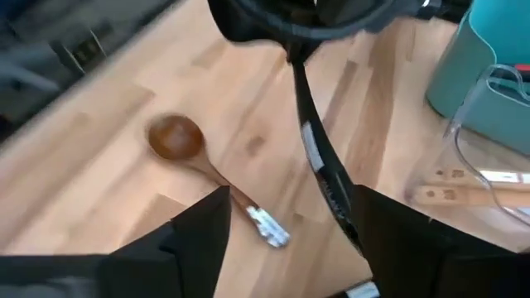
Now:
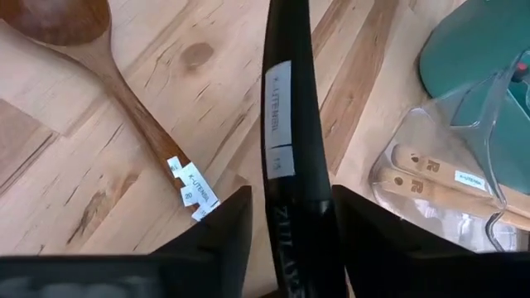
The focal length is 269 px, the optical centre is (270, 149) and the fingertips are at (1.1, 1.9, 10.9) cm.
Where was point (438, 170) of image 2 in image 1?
[463, 175]
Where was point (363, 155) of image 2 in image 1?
[393, 181]
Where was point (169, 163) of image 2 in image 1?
[248, 210]
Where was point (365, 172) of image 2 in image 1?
[399, 193]
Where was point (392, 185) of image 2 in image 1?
[425, 198]
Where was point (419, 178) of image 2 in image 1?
[450, 187]
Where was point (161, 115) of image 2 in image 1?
[240, 185]
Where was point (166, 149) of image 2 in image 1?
[246, 202]
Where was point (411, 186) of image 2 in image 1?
[444, 195]
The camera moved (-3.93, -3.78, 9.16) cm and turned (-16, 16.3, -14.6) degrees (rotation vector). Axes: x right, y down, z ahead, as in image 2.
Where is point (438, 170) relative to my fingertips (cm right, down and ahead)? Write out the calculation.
Match in image 1: (463, 175)
Lens distortion: small
Corrected for the turn = (463, 175) rotated by (16, -16.3, 14.6) degrees = (362, 134)
Disparity in x = 362 - 438 = -76 px
Pixels from centre = 362 - 270 = 92 px
Depth = (focal length * move right - pixels from centre * move ahead) / disparity = (269 * (-3.93) - 92 * 9.16) / (-76) = (-1057.17 - 842.72) / (-76) = -1899.89 / (-76) = 25.0 cm
Right of the camera: about 15.8 cm
Down from the camera: about 2.0 cm
From the fingertips = (right, down, depth) - fingertips = (15.8, 2.0, 25.0) - (1.1, 1.9, 10.9) = (14.7, 0.1, 14.1) cm
Would the fingertips close on that exact spot? no
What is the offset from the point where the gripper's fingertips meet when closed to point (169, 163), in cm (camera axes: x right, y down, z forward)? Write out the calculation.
Match in image 1: (248, 210)
Lens distortion: small
Corrected for the turn = (248, 210) rotated by (16, -16.3, 14.6) degrees = (163, 118)
Disparity in y = 118 - 163 = -45 px
Pixels from centre = 118 - 149 = -31 px
Depth = (focal length * move down - pixels from centre * move ahead) / disparity = (269 * (-3.78) - (-31) * 9.16) / (-45) = (-1016.82 - (-283.96)) / (-45) = -732.86 / (-45) = 16.3 cm
Right of the camera = (x - centre x) * depth / focal length = (169 - 270) * 16.3 / 269 = -6.1 cm
Down from the camera = (y - centre y) * depth / focal length = (163 - 149) * 16.3 / 269 = 0.8 cm
From the fingertips = (right, down, depth) - fingertips = (-6.1, 0.8, 16.3) - (1.1, 1.9, 10.9) = (-7.2, -1.1, 5.4) cm
Would the fingertips close on that exact spot? no
